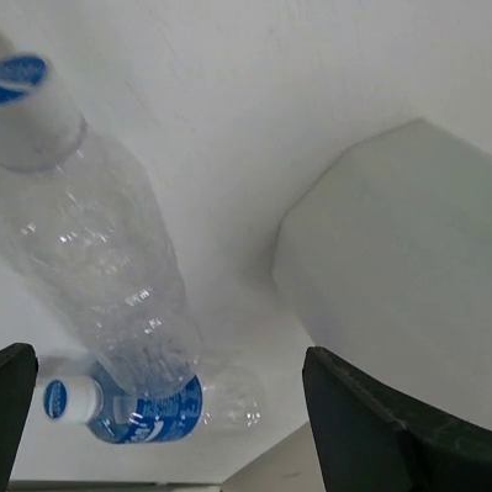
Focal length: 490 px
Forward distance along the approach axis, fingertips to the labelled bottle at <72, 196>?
approximately 10.3 centimetres

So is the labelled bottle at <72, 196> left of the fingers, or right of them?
left

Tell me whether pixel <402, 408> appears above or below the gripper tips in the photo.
below

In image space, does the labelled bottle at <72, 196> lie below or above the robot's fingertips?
above

